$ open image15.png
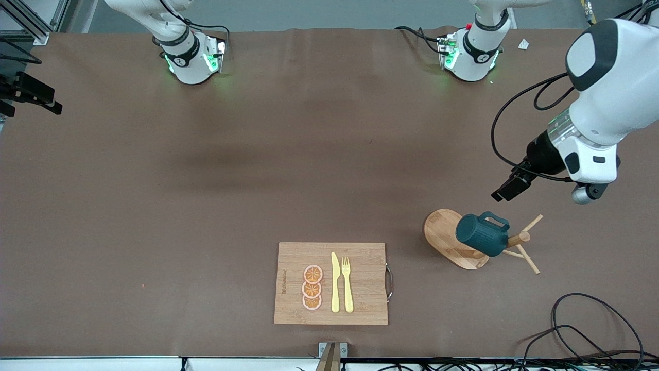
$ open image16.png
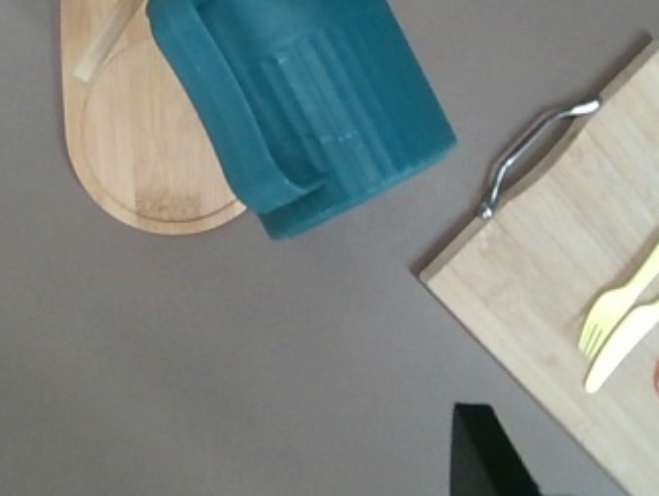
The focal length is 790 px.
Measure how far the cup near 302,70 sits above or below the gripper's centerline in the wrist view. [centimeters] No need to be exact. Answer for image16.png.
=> Up by 8 cm
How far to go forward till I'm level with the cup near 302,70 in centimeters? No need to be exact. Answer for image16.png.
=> About 9 cm
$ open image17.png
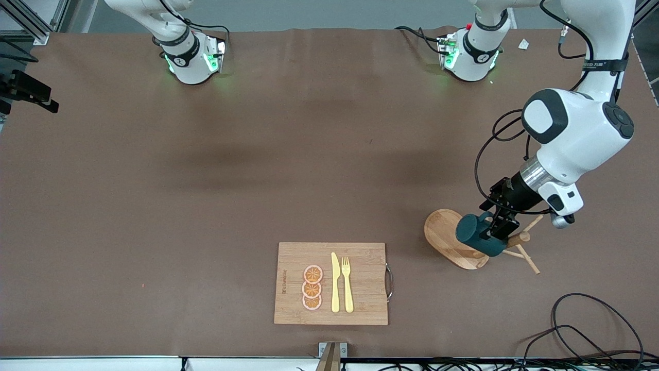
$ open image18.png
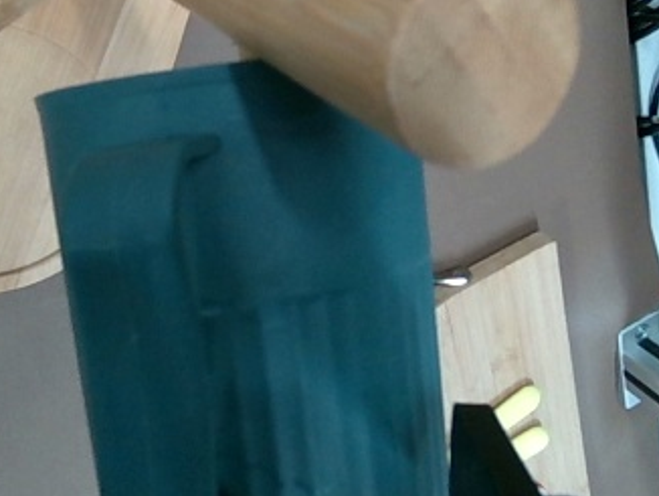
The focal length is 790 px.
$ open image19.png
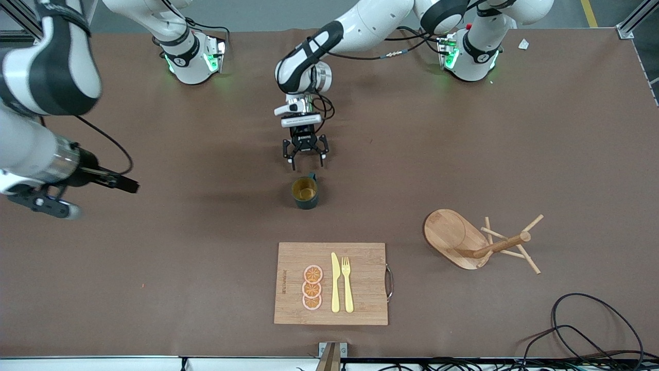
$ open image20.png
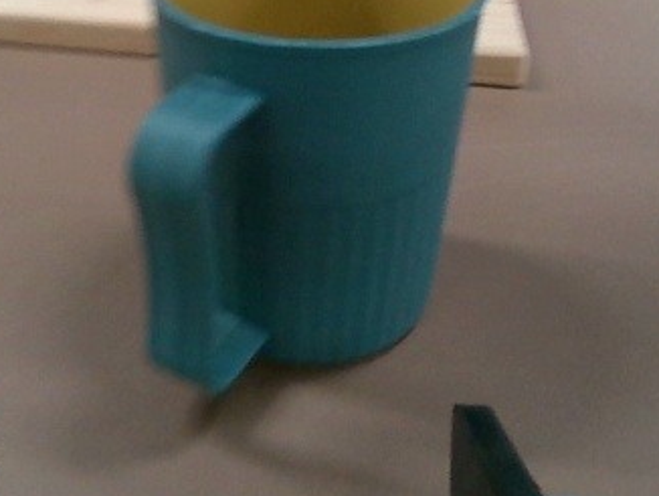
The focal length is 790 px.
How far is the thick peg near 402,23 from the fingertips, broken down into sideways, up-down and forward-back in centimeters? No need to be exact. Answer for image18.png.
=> Right by 2 cm, up by 8 cm, back by 8 cm
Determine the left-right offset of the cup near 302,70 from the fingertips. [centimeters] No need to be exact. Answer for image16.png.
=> Right by 2 cm
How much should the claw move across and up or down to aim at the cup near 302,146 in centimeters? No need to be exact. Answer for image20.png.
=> Right by 2 cm, up by 6 cm
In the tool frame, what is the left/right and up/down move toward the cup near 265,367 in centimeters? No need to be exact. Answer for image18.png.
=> Right by 1 cm, up by 3 cm
